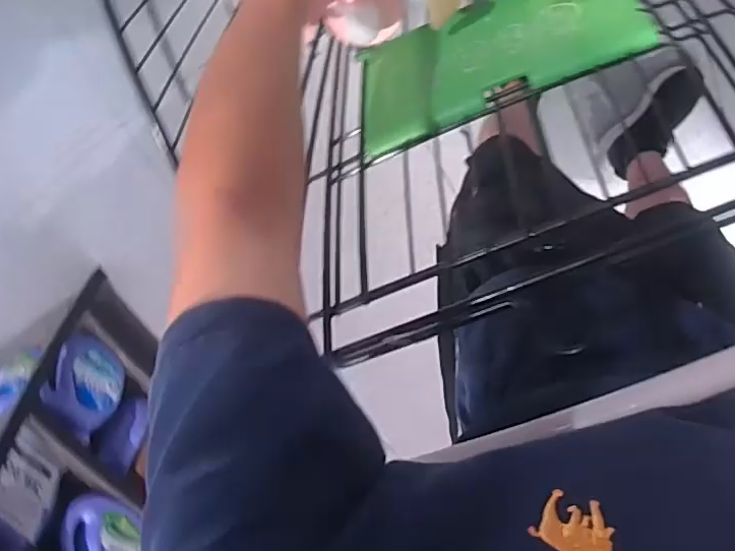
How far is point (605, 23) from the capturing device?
0.454 metres

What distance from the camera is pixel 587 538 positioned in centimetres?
21.8

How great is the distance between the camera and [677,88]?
43.72 inches

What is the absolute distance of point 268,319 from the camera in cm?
25.7

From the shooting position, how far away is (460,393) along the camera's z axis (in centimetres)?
55.2

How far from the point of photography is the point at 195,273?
0.281 metres

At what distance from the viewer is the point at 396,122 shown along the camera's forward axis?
522 mm

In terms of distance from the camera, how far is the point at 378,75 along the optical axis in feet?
1.880

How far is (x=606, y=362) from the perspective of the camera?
488 millimetres
